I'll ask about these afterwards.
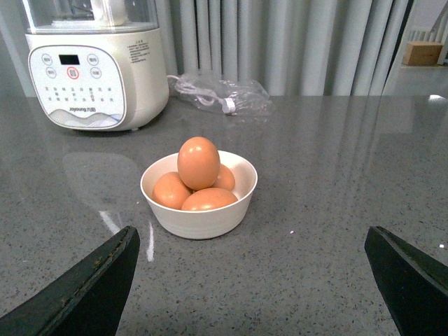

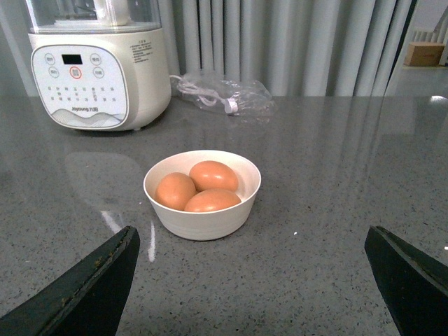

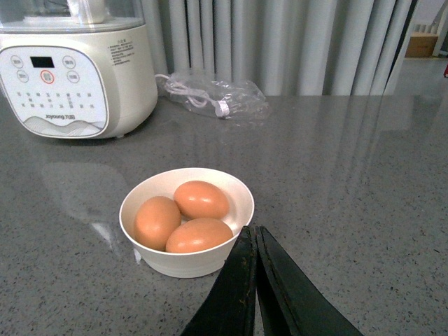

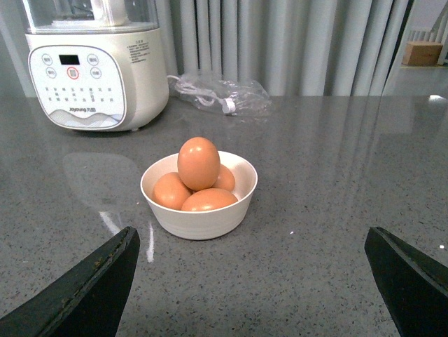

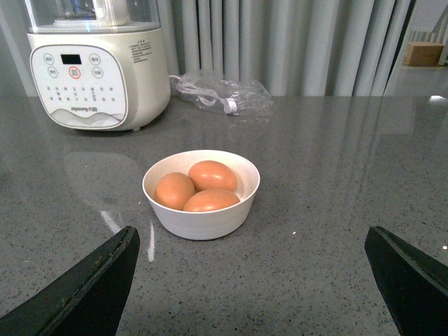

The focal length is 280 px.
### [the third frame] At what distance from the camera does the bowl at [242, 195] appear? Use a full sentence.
As far as I can tell, the bowl at [242, 195] is 272 millimetres from the camera.

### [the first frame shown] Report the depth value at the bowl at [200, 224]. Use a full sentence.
The range from the camera to the bowl at [200, 224] is 250 millimetres.

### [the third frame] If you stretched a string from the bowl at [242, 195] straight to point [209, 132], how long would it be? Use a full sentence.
The 3D distance between the bowl at [242, 195] and point [209, 132] comes to 249 millimetres.

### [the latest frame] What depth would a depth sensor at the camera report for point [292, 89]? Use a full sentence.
Point [292, 89] appears at a camera distance of 724 millimetres.

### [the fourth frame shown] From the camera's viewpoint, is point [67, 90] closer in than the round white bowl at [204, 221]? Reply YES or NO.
NO

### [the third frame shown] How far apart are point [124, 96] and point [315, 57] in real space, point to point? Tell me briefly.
Straight-line distance, point [124, 96] to point [315, 57]: 441 millimetres.

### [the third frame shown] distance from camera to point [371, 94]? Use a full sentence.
The picture puts point [371, 94] at a depth of 680 millimetres.

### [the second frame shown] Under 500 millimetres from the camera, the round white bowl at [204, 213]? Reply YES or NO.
YES

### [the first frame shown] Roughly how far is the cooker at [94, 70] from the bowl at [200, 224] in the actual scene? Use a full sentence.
The distance separating the cooker at [94, 70] and the bowl at [200, 224] is roughly 318 millimetres.

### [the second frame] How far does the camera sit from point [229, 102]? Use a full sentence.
Looking through the camera, point [229, 102] is about 576 millimetres away.

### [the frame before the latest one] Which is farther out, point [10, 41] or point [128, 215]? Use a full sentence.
In terms of distance to the camera, between point [10, 41] and point [128, 215] the larger belongs to point [10, 41].

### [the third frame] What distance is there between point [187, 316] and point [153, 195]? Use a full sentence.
Measured in 3D, the distance from point [187, 316] to point [153, 195] is 120 millimetres.

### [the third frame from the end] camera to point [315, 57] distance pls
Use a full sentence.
The depth at point [315, 57] is 632 millimetres.

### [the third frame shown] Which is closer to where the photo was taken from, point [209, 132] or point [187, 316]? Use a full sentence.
Of point [209, 132] and point [187, 316], the lower depth value goes to point [187, 316].

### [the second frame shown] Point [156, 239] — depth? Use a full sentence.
The range from the camera to point [156, 239] is 276 millimetres.

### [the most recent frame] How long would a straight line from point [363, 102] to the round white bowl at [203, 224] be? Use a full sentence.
The estimated distance from the round white bowl at [203, 224] to point [363, 102] is 577 millimetres.

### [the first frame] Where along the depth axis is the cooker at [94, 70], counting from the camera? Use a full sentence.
The depth of the cooker at [94, 70] is 422 millimetres.

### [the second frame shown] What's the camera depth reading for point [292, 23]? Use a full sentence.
The depth of point [292, 23] is 625 millimetres.

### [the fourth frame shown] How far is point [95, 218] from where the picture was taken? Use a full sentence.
The picture puts point [95, 218] at a depth of 306 millimetres.

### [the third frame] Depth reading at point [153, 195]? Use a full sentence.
Point [153, 195] sits 282 millimetres from the camera.

